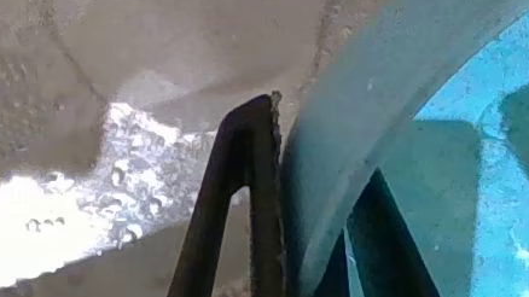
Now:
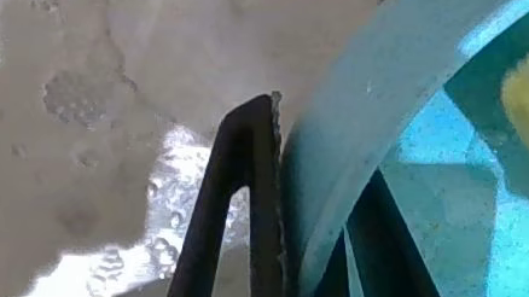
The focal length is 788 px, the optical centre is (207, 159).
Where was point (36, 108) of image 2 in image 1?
out of view
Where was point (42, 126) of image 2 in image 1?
out of view
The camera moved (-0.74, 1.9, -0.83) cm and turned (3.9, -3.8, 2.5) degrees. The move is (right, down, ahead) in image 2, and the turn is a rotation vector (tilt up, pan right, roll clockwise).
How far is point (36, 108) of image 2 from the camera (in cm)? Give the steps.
In image 1: out of view, so can't triangulate
Depth ≈ 44.0 cm
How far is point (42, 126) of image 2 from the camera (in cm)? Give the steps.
In image 1: out of view, so can't triangulate
Depth ≈ 44.0 cm
